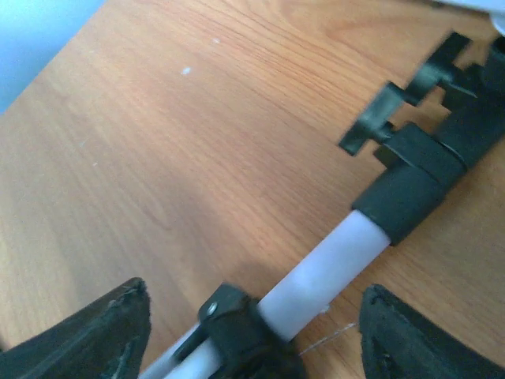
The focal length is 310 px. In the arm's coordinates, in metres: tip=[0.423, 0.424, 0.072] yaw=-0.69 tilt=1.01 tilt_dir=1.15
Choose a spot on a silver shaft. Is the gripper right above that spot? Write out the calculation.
Silver shaft: at (331, 269)
Where the gripper would land: (290, 304)
Offset right in the picture ≈ 0.017 m
Offset up in the picture ≈ 0.013 m
Picture right, in the arm's axes = (cos(yaw), sin(yaw)) = (cos(-0.69), sin(-0.69)) = (0.771, -0.637)
Picture up, in the arm's axes = (-sin(yaw), cos(yaw)) = (0.637, 0.771)
Move = offset right × picture right + offset up × picture up = 0.017 × (0.771, -0.637) + 0.013 × (0.637, 0.771) = (0.021, -0.001) m
Goal = tip + move = (0.423, 0.424) + (0.021, -0.001) = (0.444, 0.423) m
Length of the move = √(0.021² + (-0.001)²) = 0.021 m
Lined up (within 0.02 m)? 0.021 ≥ 0.02, so no
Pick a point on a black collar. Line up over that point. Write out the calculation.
Black collar: at (410, 190)
Where the gripper would land: (290, 304)
Offset right in the picture ≈ 0.052 m
Offset up in the picture ≈ 0.039 m
Picture right, in the arm's axes = (cos(yaw), sin(yaw)) = (cos(-0.69), sin(-0.69)) = (0.771, -0.637)
Picture up, in the arm's axes = (-sin(yaw), cos(yaw)) = (0.637, 0.771)
Move = offset right × picture right + offset up × picture up = 0.052 × (0.771, -0.637) + 0.039 × (0.637, 0.771) = (0.065, -0.003) m
Goal = tip + move = (0.423, 0.424) + (0.065, -0.003) = (0.488, 0.421) m
Length of the move = √(0.065² + (-0.003)²) = 0.065 m
Lined up already (within 0.02 m)? 0.065 ≥ 0.02, so no
